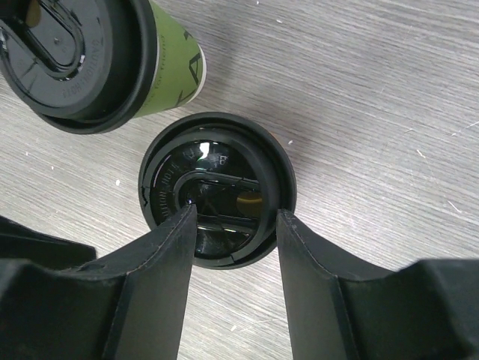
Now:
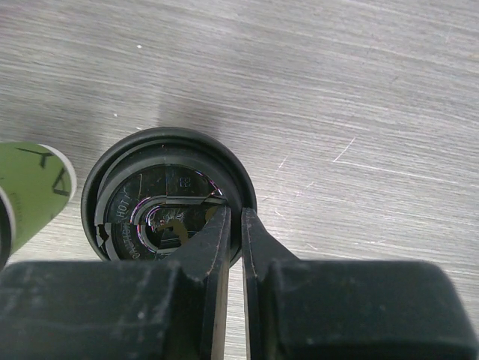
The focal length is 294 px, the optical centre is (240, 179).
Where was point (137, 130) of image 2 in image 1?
[276, 23]
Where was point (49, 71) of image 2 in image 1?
out of view
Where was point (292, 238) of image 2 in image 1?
[428, 189]
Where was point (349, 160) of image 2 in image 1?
out of view
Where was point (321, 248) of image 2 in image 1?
[465, 212]
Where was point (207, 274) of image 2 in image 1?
on the gripper
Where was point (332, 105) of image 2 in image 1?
out of view
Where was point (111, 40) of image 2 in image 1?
out of view
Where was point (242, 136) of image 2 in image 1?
[399, 45]
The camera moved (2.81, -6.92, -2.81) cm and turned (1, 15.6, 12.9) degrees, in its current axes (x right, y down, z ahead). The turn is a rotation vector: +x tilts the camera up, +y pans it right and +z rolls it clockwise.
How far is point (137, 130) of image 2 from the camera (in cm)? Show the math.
Same point in image 1: (276, 23)
Lens distortion: small
Without the rotation = (276, 23) rotated by (-1, -15.6, -12.9) degrees = (160, 31)
Parallax in y = 31 - 130 = -99 px
Pixels from centre = 31 - 179 = -148 px
Depth = (focal length * move down - pixels from centre * move ahead) / parallax = (294 * (-6.92) - (-148) * (-2.81)) / (-99) = (-2034.48 - 415.88) / (-99) = -2450.36 / (-99) = 24.8 cm
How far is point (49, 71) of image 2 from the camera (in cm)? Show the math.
Same point in image 1: out of view, so can't triangulate
Depth ~ 23.2 cm
